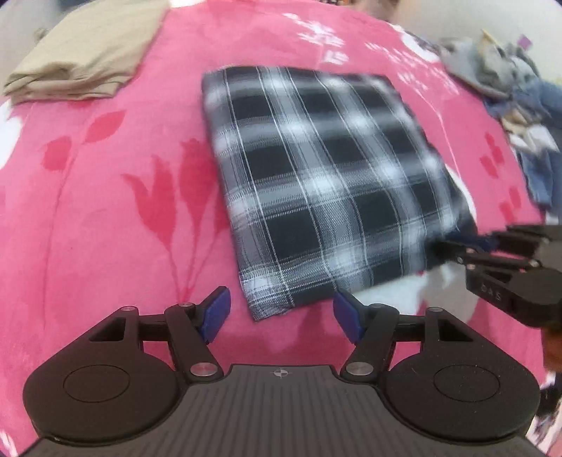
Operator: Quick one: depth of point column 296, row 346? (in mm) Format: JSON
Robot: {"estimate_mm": 174}
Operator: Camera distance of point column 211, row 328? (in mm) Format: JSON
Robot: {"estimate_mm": 103}
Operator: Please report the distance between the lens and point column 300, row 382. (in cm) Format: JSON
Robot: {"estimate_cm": 6}
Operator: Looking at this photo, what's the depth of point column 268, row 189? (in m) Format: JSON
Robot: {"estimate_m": 0.18}
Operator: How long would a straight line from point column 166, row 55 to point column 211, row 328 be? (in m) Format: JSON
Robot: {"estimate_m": 0.34}
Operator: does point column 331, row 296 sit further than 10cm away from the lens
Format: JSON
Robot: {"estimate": true}
